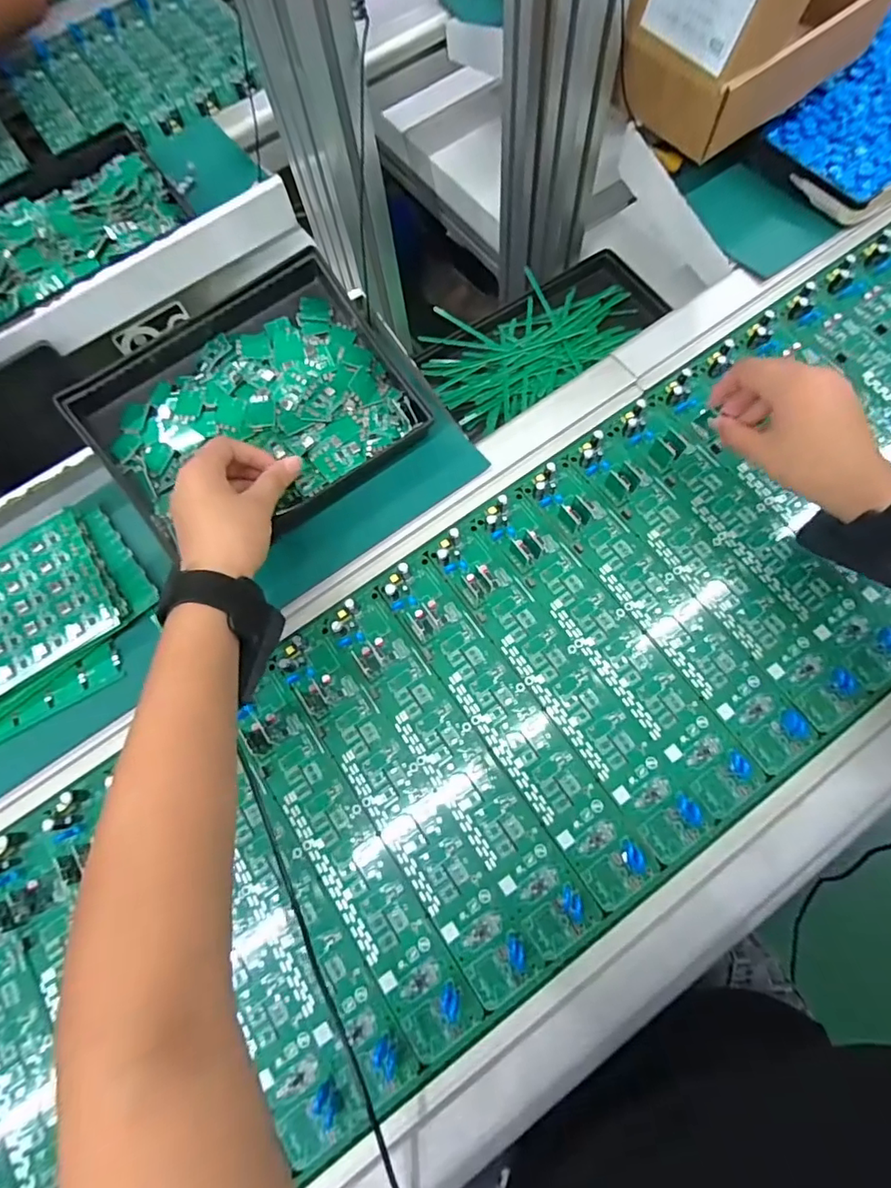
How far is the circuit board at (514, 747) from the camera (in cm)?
38.0
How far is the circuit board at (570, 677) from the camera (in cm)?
38.6
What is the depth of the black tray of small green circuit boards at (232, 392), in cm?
41.6
